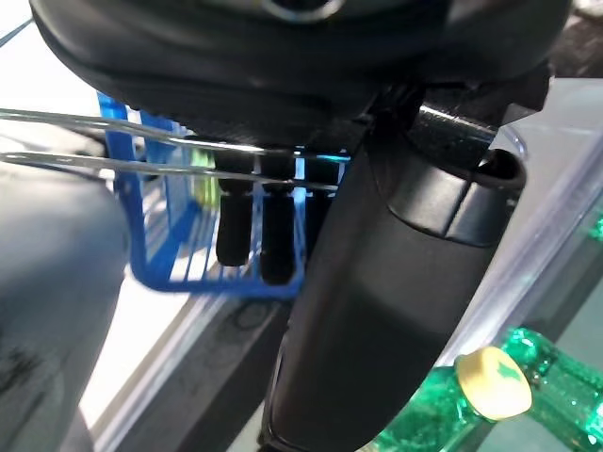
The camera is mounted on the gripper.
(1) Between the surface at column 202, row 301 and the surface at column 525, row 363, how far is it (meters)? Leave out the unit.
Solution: 0.626
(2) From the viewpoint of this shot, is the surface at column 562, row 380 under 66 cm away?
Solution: Yes
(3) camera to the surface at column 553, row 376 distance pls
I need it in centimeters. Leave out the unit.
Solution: 32.9
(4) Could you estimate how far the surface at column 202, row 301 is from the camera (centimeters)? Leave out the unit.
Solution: 72.3
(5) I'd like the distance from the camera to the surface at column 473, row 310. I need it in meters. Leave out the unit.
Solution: 0.364
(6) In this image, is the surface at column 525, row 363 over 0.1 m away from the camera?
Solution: Yes
